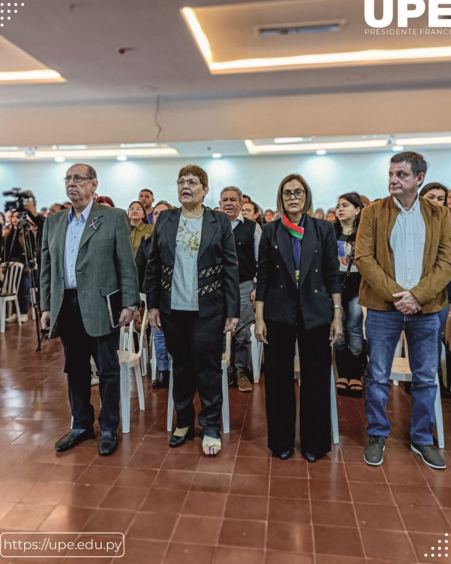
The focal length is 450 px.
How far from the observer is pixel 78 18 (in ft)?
14.2

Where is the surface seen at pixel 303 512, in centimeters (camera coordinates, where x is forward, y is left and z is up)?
(209, -36, -107)

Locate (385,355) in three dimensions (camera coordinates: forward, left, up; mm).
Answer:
(2544, -912, -419)

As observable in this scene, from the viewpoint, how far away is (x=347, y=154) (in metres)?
8.38

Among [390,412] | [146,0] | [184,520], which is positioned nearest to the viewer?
[184,520]

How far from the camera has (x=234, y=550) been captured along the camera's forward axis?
1.85 m

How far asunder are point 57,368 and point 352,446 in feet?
9.63

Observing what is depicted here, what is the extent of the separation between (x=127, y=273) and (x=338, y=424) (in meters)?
1.72

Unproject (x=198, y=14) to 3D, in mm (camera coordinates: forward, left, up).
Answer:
(4697, 289, 2824)

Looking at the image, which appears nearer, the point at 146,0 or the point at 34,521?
the point at 34,521

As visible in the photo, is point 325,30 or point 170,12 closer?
point 170,12

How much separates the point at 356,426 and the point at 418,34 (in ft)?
14.8

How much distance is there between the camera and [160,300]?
105 inches

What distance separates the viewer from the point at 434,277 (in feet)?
7.84

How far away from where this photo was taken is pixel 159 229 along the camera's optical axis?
8.61ft

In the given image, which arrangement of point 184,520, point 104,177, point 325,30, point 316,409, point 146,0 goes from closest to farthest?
point 184,520 < point 316,409 < point 146,0 < point 325,30 < point 104,177

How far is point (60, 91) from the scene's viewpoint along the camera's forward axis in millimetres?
6785

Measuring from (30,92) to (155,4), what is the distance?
12.1 ft

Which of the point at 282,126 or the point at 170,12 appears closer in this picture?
the point at 170,12

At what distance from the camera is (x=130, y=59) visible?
211 inches

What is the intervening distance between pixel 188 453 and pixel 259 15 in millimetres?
4391

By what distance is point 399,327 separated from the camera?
2512 millimetres

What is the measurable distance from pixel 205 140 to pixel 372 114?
8.52ft
